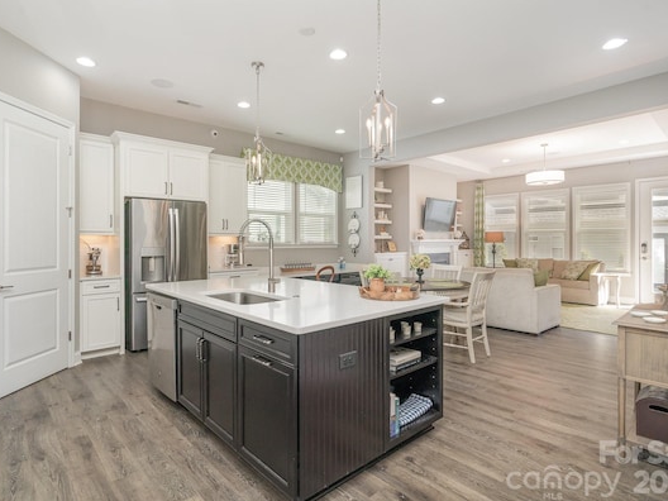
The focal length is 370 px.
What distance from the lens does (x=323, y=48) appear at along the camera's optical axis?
10.5 feet

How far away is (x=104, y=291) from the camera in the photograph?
404 cm

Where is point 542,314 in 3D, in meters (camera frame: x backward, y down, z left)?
(-5.08, 0.87, -2.83)

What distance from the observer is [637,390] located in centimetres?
246

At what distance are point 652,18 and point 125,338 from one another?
5773mm

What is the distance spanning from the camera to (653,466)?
2127 millimetres

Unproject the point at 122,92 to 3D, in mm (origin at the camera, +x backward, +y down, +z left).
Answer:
(-4116, -1807, 2433)

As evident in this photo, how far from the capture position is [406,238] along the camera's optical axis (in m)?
7.12

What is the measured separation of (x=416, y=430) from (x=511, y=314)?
3.46 meters

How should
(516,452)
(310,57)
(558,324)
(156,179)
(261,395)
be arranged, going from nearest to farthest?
1. (261,395)
2. (516,452)
3. (310,57)
4. (156,179)
5. (558,324)

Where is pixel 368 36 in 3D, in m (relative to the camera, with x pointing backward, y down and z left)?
(-3.00, -1.77, -0.28)

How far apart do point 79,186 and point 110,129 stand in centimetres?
100

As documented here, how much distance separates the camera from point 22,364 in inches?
122

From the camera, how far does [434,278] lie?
4.92m

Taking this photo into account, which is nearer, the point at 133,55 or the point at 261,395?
the point at 261,395

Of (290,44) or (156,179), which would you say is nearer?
(290,44)

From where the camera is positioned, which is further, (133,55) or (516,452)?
(133,55)

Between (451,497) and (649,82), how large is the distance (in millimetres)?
4380

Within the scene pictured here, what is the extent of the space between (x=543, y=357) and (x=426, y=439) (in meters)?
2.38

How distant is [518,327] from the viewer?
5121 millimetres

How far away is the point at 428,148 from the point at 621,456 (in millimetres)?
4513

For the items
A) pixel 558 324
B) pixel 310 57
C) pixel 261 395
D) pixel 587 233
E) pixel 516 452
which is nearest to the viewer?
pixel 261 395

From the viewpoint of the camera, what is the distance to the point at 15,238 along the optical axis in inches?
120
